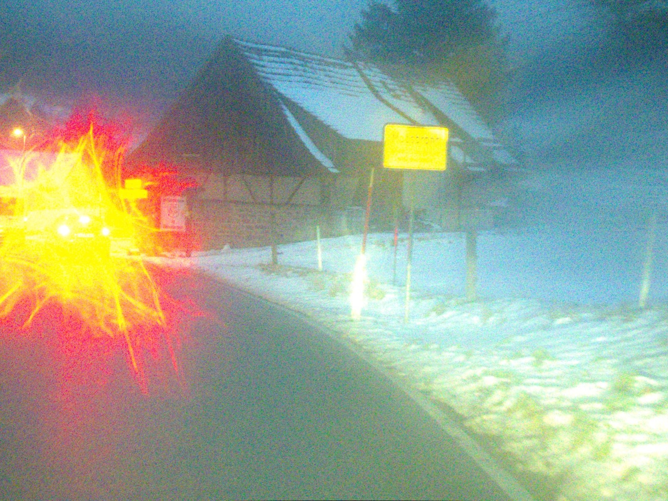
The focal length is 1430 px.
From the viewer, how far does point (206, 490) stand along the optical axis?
8151mm

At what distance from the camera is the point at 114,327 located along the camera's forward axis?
771 inches

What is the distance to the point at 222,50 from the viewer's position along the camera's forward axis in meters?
56.9

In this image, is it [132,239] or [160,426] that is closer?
[160,426]

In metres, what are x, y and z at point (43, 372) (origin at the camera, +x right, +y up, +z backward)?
(-2.91, -1.22, -14.36)

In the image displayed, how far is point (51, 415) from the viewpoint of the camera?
36.6 ft

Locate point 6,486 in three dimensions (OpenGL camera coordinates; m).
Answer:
(-1.89, -1.35, -8.28)

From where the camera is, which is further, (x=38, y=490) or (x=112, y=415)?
(x=112, y=415)

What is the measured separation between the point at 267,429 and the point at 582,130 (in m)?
10.7

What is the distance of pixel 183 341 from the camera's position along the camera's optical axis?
18.0 m

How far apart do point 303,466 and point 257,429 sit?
1584 millimetres

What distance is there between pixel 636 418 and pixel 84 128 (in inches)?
1800

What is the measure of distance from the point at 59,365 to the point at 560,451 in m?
7.65

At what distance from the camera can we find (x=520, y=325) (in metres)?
17.4

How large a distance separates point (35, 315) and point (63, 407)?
1139 cm

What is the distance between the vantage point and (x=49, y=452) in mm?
9683

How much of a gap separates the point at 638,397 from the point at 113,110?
4475 centimetres

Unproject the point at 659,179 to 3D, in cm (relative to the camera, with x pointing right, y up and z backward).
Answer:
(1528, 330, -6714)

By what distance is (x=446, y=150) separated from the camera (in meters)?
20.3

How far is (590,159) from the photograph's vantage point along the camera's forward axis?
20.0 metres

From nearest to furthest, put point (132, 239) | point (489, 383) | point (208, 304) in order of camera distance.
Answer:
point (489, 383) → point (208, 304) → point (132, 239)

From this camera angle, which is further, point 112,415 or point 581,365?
point 581,365

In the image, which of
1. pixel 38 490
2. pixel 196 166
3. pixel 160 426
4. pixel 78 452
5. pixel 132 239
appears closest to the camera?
pixel 38 490
